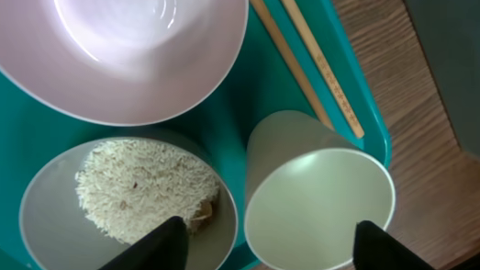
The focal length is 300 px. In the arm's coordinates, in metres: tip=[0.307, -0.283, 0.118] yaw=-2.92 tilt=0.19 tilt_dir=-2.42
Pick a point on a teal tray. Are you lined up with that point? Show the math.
Teal tray: pixel (27, 133)
Where the gripper would land: (241, 112)
Offset right in the image ≈ -0.140 m
Offset up in the image ≈ -0.009 m
Image right, in the arm's axes = (cos(yaw), sin(yaw)) = (cos(-2.92), sin(-2.92)) = (-0.976, -0.220)
Image up, in the arm's axes = (-sin(yaw), cos(yaw)) = (0.220, -0.976)
Move = offset right * image right + offset up * image up = -0.140 * (-0.976, -0.220) + (-0.009) * (0.220, -0.976) = (0.135, 0.040) m
Goal = tip + move = (0.307, -0.283) + (0.135, 0.040) = (0.442, -0.243) m
Distance to move = sqrt(0.135^2 + 0.040^2) = 0.141 m
Lined up (within 0.02 m)? 0.141 >= 0.02, so no
